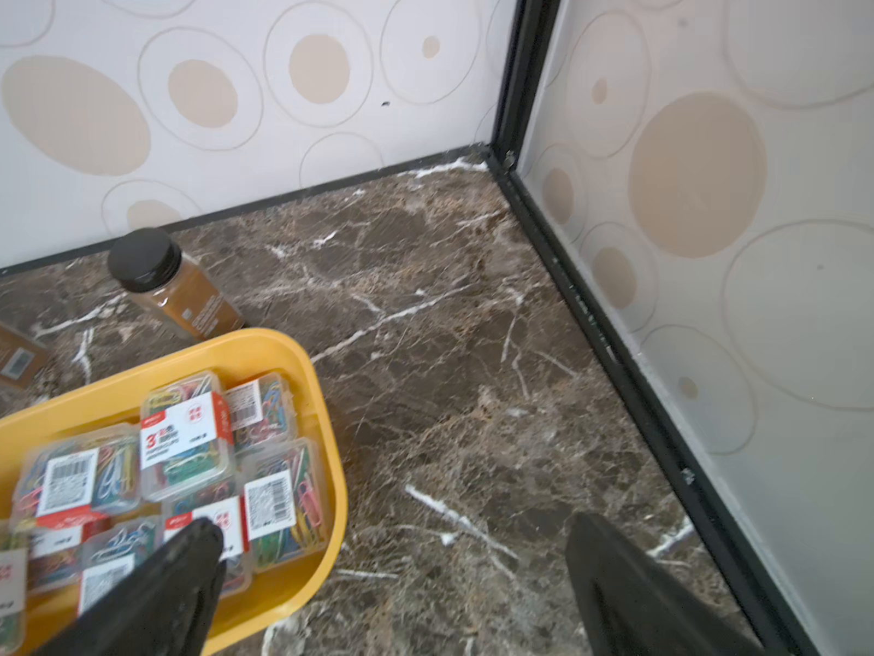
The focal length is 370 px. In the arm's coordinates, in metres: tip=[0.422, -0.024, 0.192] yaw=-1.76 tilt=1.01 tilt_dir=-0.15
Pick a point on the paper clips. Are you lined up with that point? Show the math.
Paper clips: pixel (185, 437)
Spot straight below the gripper: (411, 552)
Gap right in the picture ≈ -0.149 m
Gap up in the picture ≈ 0.058 m
Picture right, in the arm's axes = (cos(yaw), sin(yaw)) = (cos(-1.76), sin(-1.76)) = (-0.188, -0.982)
Picture up, in the arm's axes = (-sin(yaw), cos(yaw)) = (0.982, -0.188)
Move = gap right × picture right + gap up × picture up = -0.149 × (-0.188, -0.982) + 0.058 × (0.982, -0.188) = (0.085, 0.135) m
Goal = tip + move = (0.422, -0.024) + (0.085, 0.135) = (0.507, 0.111) m
Distance to move = √(0.085² + 0.135²) = 0.160 m
Lined up (within 0.02 m)? 0.160 ≥ 0.02, so no
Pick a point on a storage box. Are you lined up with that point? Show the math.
Storage box: pixel (316, 400)
Spot straight below the gripper: (411, 552)
Gap right in the picture ≈ -0.059 m
Gap up in the picture ≈ 0.076 m
Picture right, in the arm's axes = (cos(yaw), sin(yaw)) = (cos(-1.76), sin(-1.76)) = (-0.188, -0.982)
Picture up, in the arm's axes = (-sin(yaw), cos(yaw)) = (0.982, -0.188)
Move = gap right × picture right + gap up × picture up = -0.059 × (-0.188, -0.982) + 0.076 × (0.982, -0.188) = (0.086, 0.044) m
Goal = tip + move = (0.422, -0.024) + (0.086, 0.044) = (0.508, 0.020) m
Distance to move = √(0.086² + 0.044²) = 0.097 m
Lined up (within 0.02 m)? 0.097 ≥ 0.02, so no
